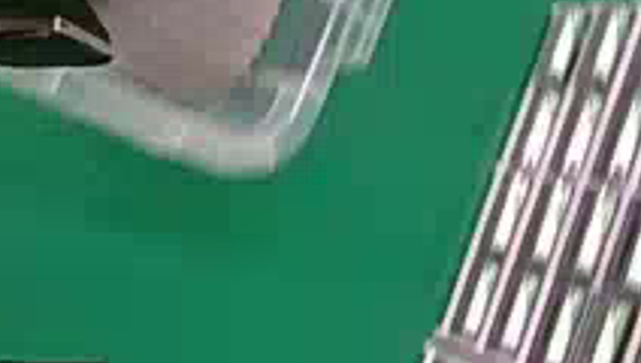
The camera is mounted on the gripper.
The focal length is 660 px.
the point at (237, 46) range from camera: 31.0 cm.
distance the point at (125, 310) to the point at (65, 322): 3.5 cm.
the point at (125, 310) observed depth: 40.8 cm.
